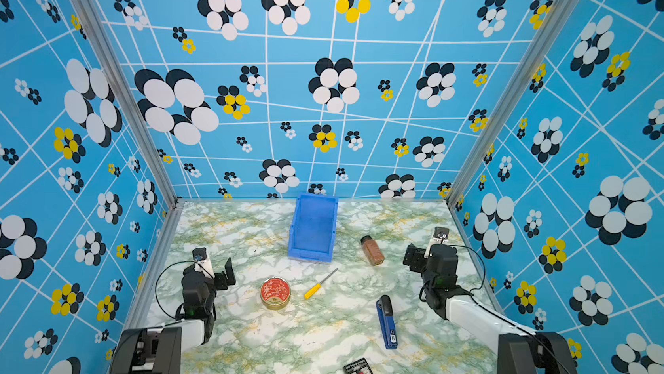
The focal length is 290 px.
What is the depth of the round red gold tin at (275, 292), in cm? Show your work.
Opposite edges: (263, 280), (287, 305)
Real size ~ 11.1 cm
Apparent size = sqrt((287 - 263)**2 + (305 - 280)**2) = 35 px
Distance from the camera = focal length * real size / apparent size = 290 * 11.1 / 35 = 92.0 cm
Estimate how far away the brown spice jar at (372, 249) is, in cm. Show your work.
Opposite edges: (363, 235), (380, 263)
Real size ~ 12.0 cm
Apparent size = sqrt((380 - 363)**2 + (263 - 235)**2) = 33 px
Distance from the camera = focal length * real size / apparent size = 290 * 12.0 / 33 = 105.5 cm
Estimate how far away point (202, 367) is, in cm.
81.9
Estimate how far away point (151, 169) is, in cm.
110.2
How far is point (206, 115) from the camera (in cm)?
97.6
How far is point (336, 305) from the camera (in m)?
0.93
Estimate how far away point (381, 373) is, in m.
0.81
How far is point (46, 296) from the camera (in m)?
0.65
